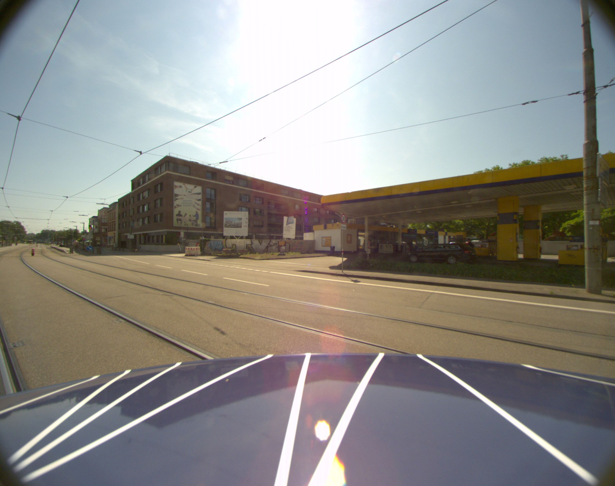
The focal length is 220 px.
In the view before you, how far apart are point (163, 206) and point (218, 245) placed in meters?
20.5

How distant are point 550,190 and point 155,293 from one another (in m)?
20.8

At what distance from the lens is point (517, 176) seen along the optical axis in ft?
36.9

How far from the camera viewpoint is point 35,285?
837cm

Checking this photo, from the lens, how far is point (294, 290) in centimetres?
804

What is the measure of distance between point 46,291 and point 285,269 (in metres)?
10.7

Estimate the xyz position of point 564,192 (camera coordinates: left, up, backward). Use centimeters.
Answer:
(-1538, 319, -1297)

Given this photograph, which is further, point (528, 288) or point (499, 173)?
point (499, 173)

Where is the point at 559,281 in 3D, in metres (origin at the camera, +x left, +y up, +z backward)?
(-10.13, -1.45, -8.74)

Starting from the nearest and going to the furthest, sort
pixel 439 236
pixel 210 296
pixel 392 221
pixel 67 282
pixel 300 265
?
1. pixel 210 296
2. pixel 67 282
3. pixel 300 265
4. pixel 392 221
5. pixel 439 236

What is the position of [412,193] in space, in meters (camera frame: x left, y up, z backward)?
(-6.87, 3.42, -14.33)

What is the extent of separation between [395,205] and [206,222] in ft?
124

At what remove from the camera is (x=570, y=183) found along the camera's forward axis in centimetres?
1147

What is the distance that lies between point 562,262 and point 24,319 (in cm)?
2282

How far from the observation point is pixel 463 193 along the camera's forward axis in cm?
1385

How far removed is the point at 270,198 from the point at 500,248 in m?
48.1

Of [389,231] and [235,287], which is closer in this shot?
[235,287]

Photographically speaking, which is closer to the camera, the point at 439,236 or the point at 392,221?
the point at 392,221

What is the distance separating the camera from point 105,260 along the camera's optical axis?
1912 centimetres

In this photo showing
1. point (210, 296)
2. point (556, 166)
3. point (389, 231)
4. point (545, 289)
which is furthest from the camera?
point (389, 231)

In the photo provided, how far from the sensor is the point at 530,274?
9443 millimetres

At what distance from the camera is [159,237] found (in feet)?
141

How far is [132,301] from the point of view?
6.13m
